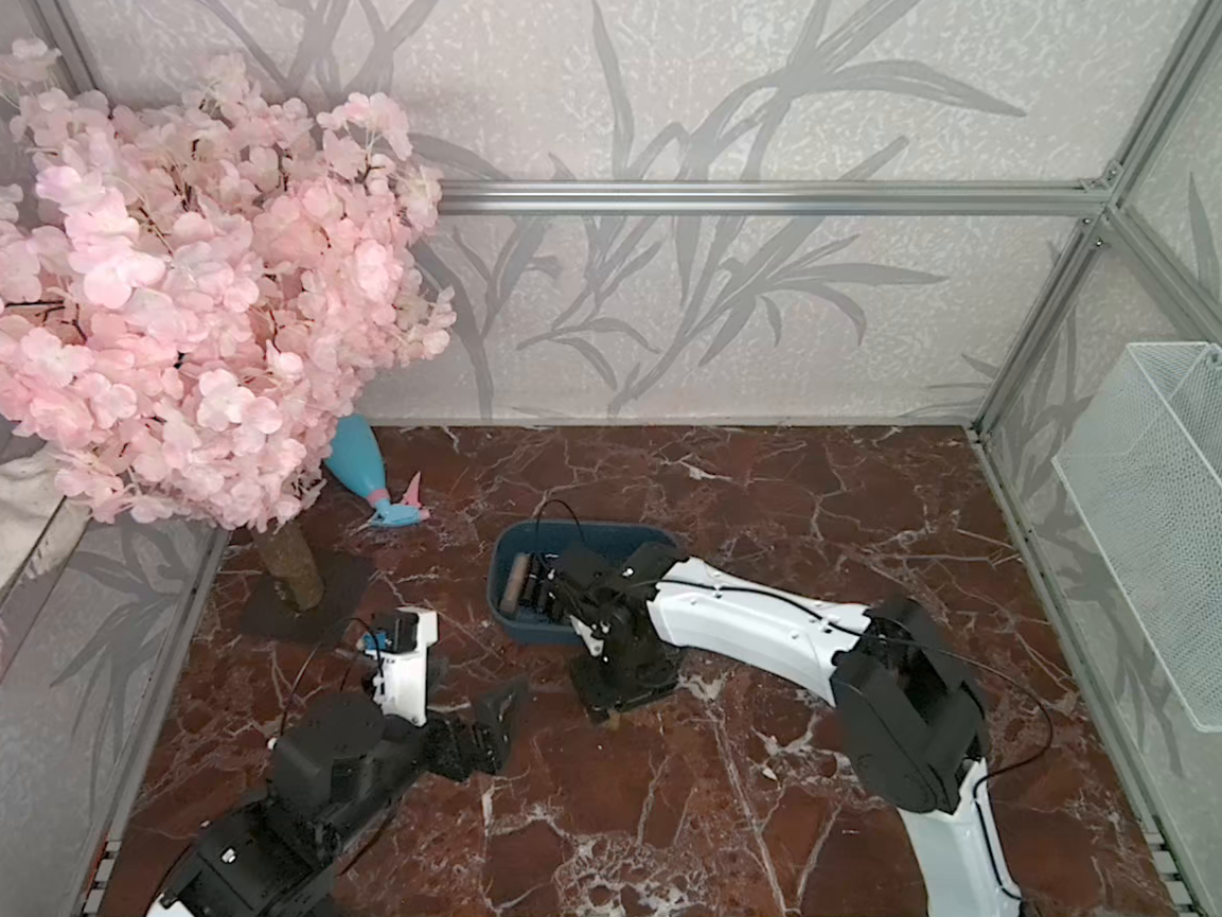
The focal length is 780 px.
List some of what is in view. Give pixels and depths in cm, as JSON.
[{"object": "beige nude lipstick tube", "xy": [511, 603], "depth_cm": 101.0}, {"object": "brown artificial tree trunk", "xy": [285, 554], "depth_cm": 92.1}, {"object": "pink cherry blossom tree crown", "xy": [170, 349], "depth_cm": 59.9}, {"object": "dark square tree base", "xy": [267, 612], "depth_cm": 100.8}]
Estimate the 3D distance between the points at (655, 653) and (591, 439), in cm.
51.6
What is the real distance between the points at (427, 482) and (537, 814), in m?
0.507
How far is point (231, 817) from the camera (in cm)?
54.3
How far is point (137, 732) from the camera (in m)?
0.966
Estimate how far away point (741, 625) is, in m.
0.597
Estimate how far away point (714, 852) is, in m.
0.831
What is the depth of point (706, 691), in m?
0.951
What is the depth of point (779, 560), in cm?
107.0
